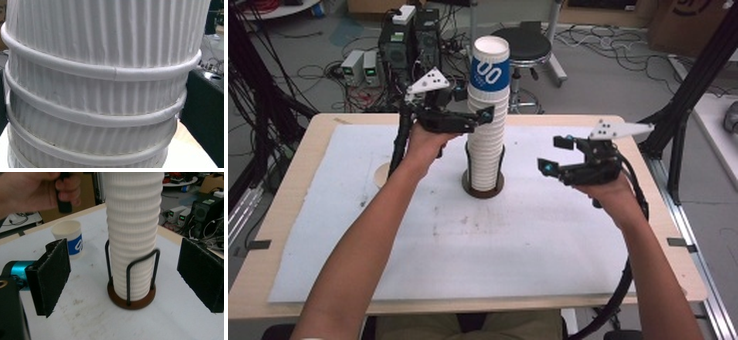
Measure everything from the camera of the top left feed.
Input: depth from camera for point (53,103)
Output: I'd say 0.064 m.
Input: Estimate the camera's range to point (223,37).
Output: The depth is 4.366 m.
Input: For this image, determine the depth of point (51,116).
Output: Somewhere near 0.067 m.
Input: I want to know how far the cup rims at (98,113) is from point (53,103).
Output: About 0.013 m, straight-line.
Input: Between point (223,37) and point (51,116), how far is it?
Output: They're about 4.781 m apart.
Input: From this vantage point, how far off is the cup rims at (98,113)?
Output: Roughly 0.064 m.
